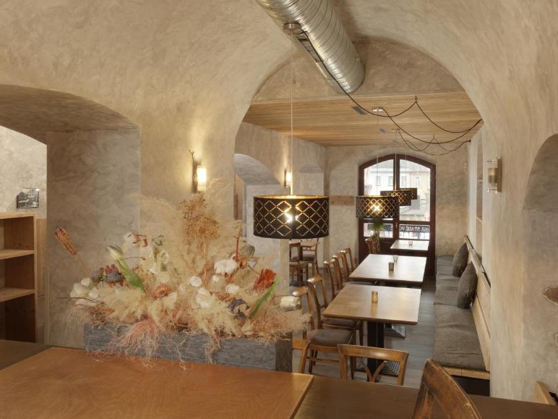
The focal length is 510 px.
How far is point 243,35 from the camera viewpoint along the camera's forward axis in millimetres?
4438

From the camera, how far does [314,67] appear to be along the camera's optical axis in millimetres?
5348

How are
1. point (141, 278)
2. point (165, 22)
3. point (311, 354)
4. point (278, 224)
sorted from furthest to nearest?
1. point (311, 354)
2. point (165, 22)
3. point (278, 224)
4. point (141, 278)

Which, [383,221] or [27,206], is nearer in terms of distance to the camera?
[27,206]

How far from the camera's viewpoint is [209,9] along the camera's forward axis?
3.76m

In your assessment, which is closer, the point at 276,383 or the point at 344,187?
the point at 276,383

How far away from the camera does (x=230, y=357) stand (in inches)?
74.5

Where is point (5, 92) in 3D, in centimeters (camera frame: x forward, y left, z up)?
(283, 153, 65)

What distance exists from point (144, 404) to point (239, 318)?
1.92 ft

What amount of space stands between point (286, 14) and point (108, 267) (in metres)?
1.72

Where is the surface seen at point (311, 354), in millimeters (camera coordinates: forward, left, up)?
(5160, -329, -1484)

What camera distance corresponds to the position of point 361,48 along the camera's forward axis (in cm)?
512

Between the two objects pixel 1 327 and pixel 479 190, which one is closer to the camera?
pixel 1 327

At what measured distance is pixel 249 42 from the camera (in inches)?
181

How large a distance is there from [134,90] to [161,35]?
0.44 metres

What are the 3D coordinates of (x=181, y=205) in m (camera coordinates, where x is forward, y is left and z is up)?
(1.97, 0.38, 0.01)

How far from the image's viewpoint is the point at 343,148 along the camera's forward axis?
12.4 metres

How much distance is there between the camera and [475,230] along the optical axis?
7.76 m

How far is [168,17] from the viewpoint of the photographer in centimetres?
351

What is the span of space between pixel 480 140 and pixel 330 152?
5.25m

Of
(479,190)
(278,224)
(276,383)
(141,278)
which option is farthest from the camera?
(479,190)

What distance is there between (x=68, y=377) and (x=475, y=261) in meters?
6.40

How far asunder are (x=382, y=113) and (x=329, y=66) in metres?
2.78
